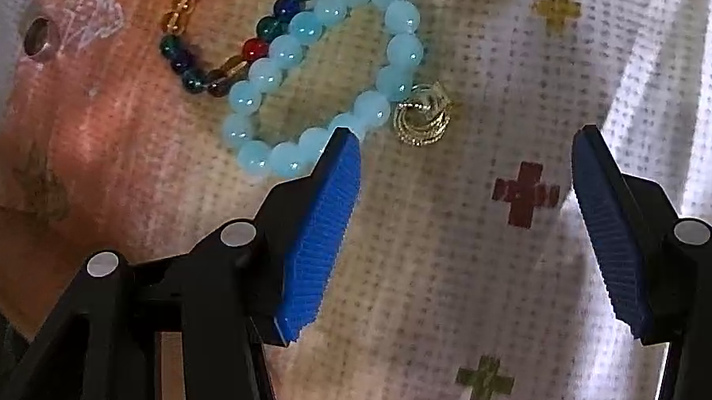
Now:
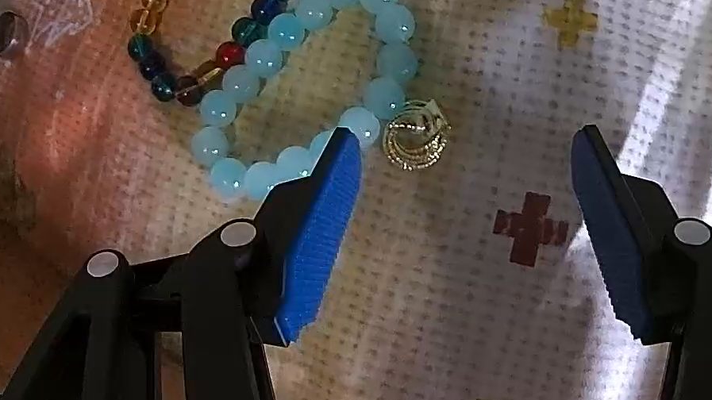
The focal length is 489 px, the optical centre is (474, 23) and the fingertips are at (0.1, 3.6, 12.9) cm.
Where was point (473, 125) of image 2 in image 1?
[473, 104]
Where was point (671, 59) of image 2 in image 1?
[649, 41]
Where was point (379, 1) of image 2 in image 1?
out of view
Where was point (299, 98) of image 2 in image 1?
[318, 87]
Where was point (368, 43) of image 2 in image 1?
[379, 36]
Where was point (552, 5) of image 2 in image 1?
out of view
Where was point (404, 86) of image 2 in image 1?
[411, 72]
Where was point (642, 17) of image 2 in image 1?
[621, 5]
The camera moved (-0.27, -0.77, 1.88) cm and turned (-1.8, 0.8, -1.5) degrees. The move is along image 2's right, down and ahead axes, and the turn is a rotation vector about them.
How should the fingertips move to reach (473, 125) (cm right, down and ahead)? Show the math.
In image 1: (473, 104)
Lens distortion: small
Corrected for the turn = (473, 104) rotated by (1.8, -0.8, 1.5) degrees = (464, 88)
Parallax in y = 88 - 125 = -37 px
Pixels from centre = 88 - 23 = 65 px
Depth = (focal length * move down - pixels from centre * move ahead) / parallax = (489 * (-0.77) - 65 * 1.88) / (-37) = (-376.53 - 122.2) / (-37) = -498.73 / (-37) = 13.5 cm
Right of the camera = (x - centre x) * depth / focal length = (473 - 474) * 13.5 / 489 = 0.0 cm
Down from the camera = (y - centre y) * depth / focal length = (125 - 23) * 13.5 / 489 = 2.8 cm
Offset = (right, down, depth) - fingertips = (0.0, 2.8, 13.5) - (0.1, 3.6, 12.9) = (-0.1, -0.8, 0.6) cm
Between the fingers? maybe
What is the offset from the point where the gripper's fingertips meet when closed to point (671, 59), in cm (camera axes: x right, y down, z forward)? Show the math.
In image 1: (649, 41)
Lens distortion: too large to triangulate
Depth ≈ 13.6 cm
Right of the camera ≈ 5.8 cm
Down from the camera ≈ 1.0 cm
Offset = (right, down, depth) - fingertips = (5.8, 1.0, 13.6) - (0.1, 3.6, 12.9) = (5.7, -2.6, 0.7) cm
Between the fingers? no
